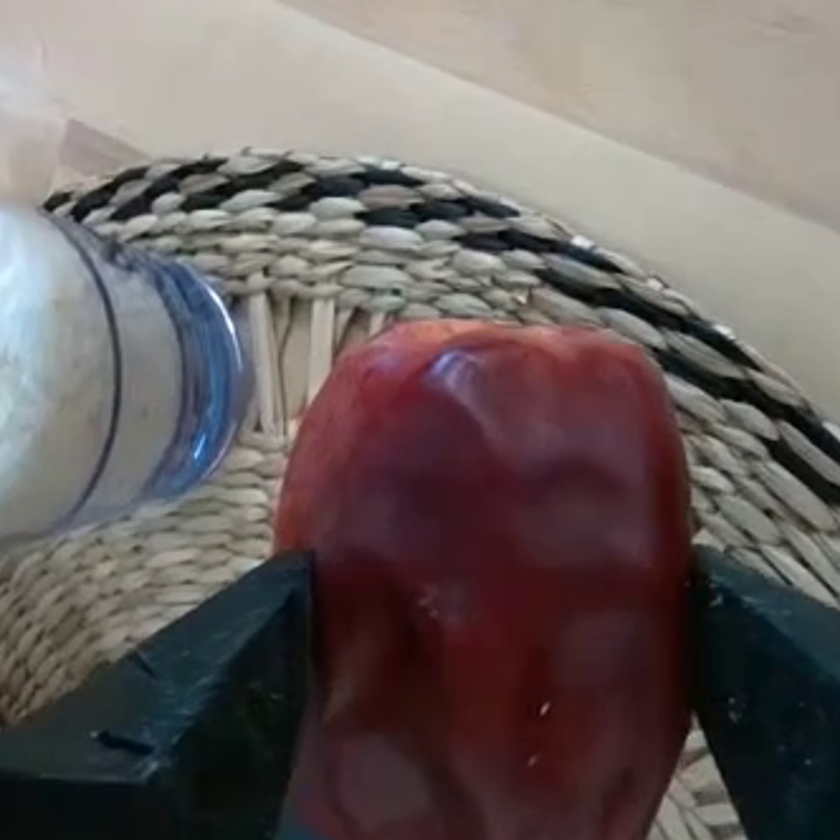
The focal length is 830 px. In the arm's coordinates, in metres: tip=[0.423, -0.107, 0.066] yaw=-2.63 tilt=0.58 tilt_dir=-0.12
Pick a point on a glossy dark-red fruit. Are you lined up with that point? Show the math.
Glossy dark-red fruit: at (487, 570)
Where the gripper would land: (513, 590)
Gap right in the picture ≈ 0.003 m
Gap up in the picture ≈ 0.006 m
Picture right, in the arm's axes = (cos(yaw), sin(yaw)) = (cos(-2.63), sin(-2.63)) = (-0.872, -0.490)
Picture up, in the arm's axes = (-sin(yaw), cos(yaw)) = (0.490, -0.872)
Move = gap right × picture right + gap up × picture up = 0.003 × (-0.872, -0.490) + 0.006 × (0.490, -0.872) = (0.000, -0.007) m
New position = tip + move = (0.423, -0.107) + (0.000, -0.007) = (0.423, -0.114) m
Distance to move = √(0.000² + (-0.007)²) = 0.007 m
Lined up (within 0.02 m)? 0.007 < 0.02, so yes
